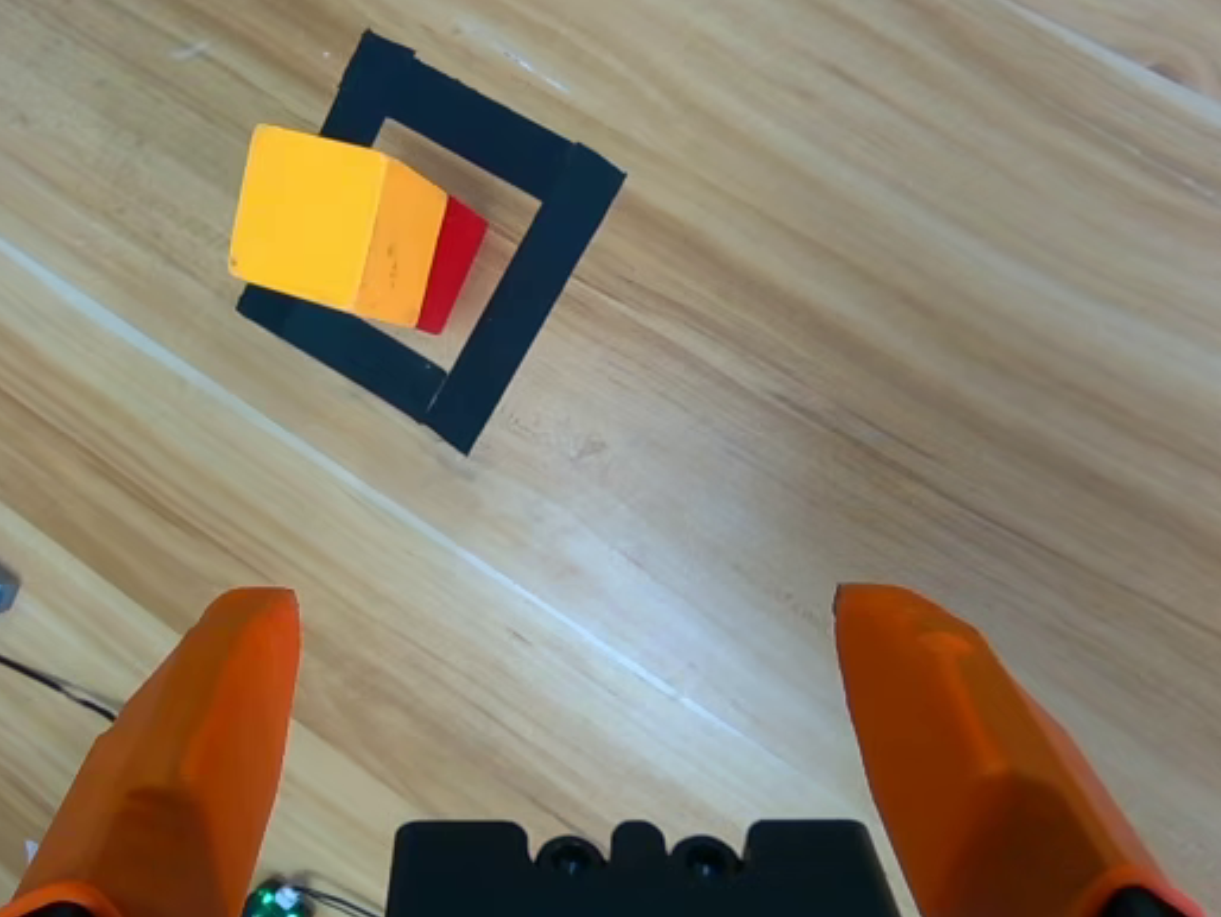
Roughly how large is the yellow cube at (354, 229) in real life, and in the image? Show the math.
Physical size ≈ 5.1 cm
Edges: (241, 201), (433, 249)
Apparent size = sqrt((433 - 241)^2 + (249 - 201)^2) = 198 px
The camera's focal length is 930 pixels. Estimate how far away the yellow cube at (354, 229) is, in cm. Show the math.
Distance = focal length * physical size / apparent size = 930 * 5.1 / 198 = 24.0 cm
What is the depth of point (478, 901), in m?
0.075
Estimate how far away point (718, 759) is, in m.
0.304
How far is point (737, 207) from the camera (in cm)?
27.9
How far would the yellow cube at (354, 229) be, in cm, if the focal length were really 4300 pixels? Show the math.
Distance = focal length * physical size / apparent size = 4300 * 5.1 / 198 = 110.8 cm
